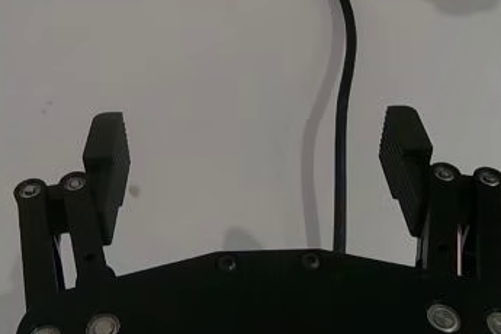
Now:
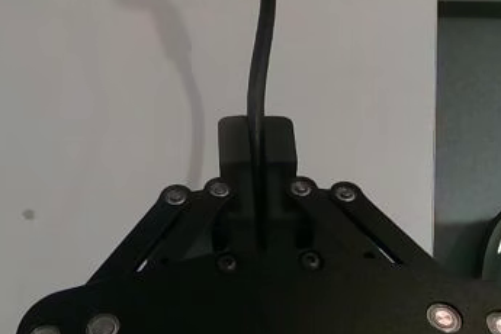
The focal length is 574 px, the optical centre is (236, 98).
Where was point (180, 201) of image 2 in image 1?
on the gripper
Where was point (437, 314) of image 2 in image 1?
on the gripper
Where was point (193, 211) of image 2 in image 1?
on the gripper
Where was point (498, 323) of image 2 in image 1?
on the gripper
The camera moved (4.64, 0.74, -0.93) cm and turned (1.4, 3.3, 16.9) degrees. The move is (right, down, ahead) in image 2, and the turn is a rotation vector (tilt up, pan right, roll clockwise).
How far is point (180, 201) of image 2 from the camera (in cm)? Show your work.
In image 1: it moves with the camera, so can't triangulate
Depth by eye: about 15.2 cm
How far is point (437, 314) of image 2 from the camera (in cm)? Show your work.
In image 1: it moves with the camera, so can't triangulate
Depth by eye: about 10.9 cm
